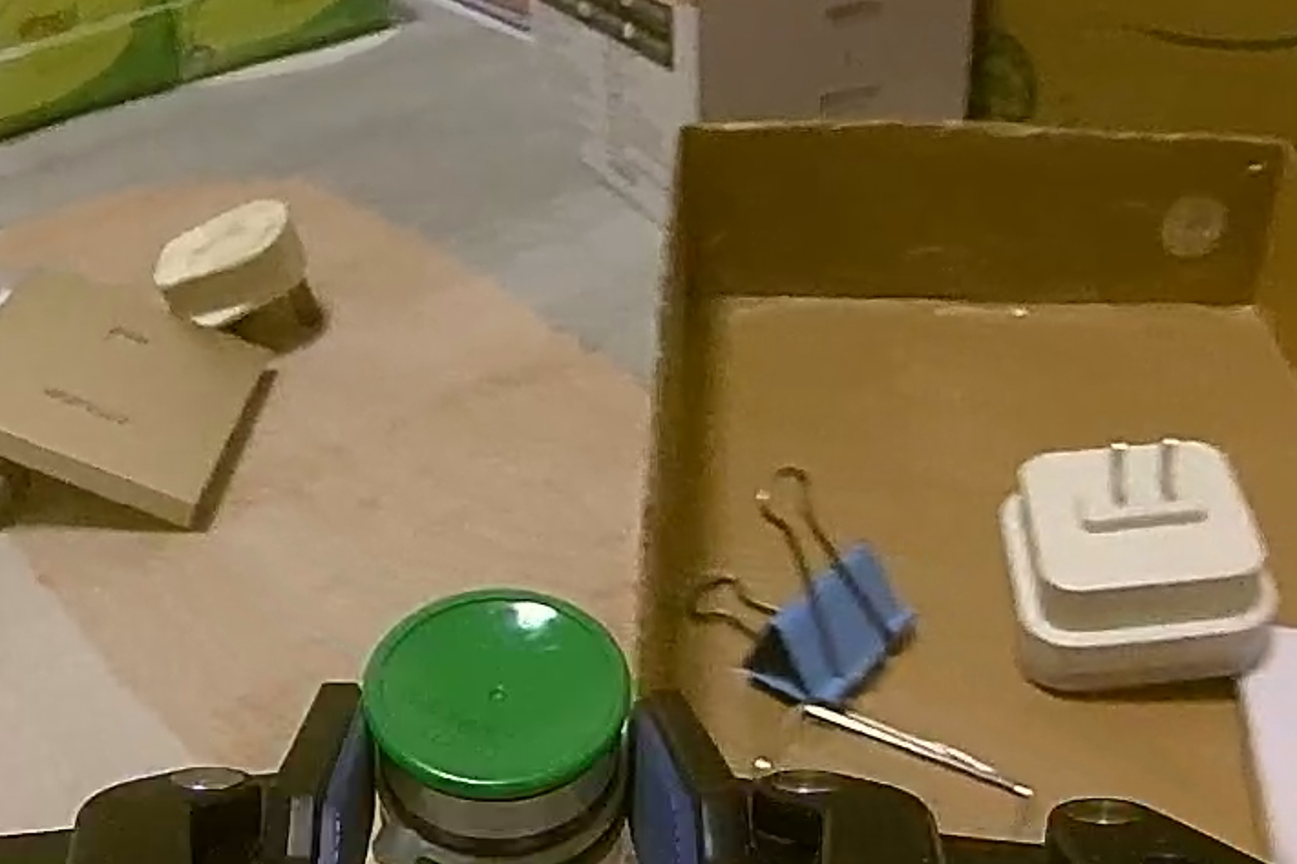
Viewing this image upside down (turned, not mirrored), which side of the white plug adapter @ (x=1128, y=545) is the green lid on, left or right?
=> right
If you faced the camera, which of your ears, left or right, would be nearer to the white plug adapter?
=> left
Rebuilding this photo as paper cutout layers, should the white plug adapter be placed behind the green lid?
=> yes
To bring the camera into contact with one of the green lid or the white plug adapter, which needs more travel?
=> the white plug adapter
